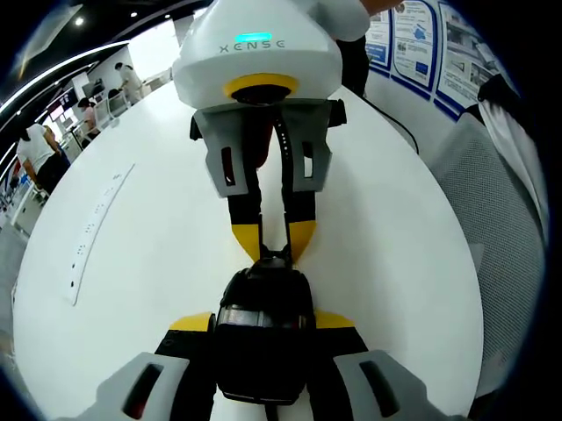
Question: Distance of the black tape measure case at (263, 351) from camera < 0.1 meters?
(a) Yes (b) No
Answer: a

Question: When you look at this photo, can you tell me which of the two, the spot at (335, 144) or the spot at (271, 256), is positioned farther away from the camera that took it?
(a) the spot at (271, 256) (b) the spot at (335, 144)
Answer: b

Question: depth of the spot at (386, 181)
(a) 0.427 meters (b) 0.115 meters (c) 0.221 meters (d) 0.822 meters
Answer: c

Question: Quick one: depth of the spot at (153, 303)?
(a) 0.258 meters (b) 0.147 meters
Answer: b

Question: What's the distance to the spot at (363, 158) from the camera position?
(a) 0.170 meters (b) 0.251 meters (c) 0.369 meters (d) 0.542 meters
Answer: b

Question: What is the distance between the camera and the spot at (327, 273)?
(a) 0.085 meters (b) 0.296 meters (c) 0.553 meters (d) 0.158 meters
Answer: d

